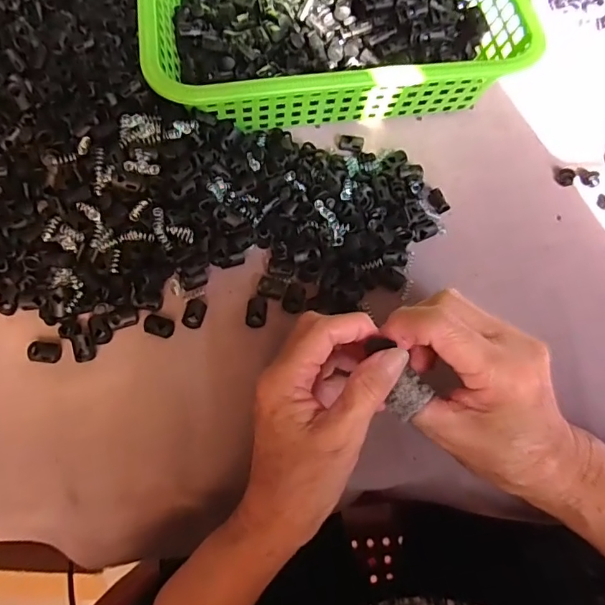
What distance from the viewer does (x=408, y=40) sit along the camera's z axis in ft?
1.280

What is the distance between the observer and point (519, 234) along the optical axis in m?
0.395

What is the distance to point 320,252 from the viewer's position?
35.5 centimetres

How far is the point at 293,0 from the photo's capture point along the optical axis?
0.414 metres

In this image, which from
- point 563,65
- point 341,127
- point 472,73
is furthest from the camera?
point 563,65

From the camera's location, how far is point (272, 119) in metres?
0.385

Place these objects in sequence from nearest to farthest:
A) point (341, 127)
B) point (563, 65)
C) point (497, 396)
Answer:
point (497, 396)
point (341, 127)
point (563, 65)

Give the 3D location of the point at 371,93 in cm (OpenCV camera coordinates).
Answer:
(5.4, -16.6, 37.9)

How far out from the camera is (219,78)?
0.371 metres

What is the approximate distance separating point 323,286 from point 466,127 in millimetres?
203

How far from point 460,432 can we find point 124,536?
22.0cm

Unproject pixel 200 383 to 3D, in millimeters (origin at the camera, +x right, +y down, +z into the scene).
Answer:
(-71, 54, 338)

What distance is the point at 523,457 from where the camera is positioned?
263 mm

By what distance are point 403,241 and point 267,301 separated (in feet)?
0.370

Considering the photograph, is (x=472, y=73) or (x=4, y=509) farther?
(x=472, y=73)

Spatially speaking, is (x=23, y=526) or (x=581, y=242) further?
(x=581, y=242)

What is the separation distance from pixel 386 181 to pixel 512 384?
194mm

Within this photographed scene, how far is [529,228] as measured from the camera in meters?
0.399

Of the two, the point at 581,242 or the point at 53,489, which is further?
the point at 581,242

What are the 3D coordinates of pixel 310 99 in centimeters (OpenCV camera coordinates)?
(0.6, -15.7, 36.7)

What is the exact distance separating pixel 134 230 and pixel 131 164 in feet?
0.148

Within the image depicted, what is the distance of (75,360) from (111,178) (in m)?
0.126

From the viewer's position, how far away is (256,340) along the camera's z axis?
350 millimetres
